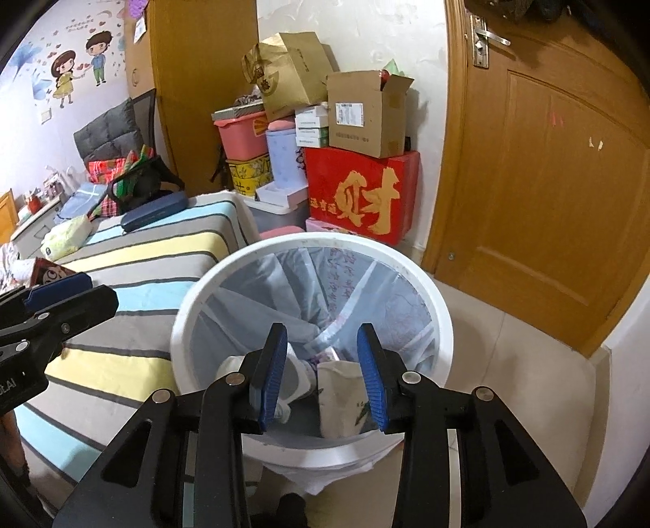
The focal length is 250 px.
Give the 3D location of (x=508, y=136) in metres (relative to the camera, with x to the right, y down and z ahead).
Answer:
(0.528, -0.370, 0.470)

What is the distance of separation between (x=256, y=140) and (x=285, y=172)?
202 millimetres

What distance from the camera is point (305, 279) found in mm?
311

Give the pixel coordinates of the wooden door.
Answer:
(540, 195)

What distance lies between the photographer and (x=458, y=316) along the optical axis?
0.779 meters

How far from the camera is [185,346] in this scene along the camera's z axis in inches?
6.97

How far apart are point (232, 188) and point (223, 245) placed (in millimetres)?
947

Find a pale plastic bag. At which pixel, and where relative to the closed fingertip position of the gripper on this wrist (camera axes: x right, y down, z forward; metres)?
(365,296), offset (0.055, -0.003, 0.167)

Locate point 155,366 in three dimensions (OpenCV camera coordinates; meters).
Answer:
(-0.138, 0.083, 0.168)

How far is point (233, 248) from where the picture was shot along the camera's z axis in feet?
1.208

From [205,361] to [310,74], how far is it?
84.3cm

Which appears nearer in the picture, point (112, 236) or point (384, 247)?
point (384, 247)

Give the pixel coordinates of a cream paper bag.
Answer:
(339, 400)

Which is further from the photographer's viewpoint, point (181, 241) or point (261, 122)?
point (261, 122)

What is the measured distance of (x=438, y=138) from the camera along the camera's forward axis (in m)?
0.657

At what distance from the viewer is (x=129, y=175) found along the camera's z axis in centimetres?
61.7

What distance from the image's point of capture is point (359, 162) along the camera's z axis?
733 mm

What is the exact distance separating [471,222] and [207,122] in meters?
1.142

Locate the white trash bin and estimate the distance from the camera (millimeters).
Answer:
(440, 325), 181 millimeters

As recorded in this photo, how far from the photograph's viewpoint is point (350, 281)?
11.92 inches

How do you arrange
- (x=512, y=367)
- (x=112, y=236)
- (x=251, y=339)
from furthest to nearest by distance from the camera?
(x=512, y=367)
(x=112, y=236)
(x=251, y=339)
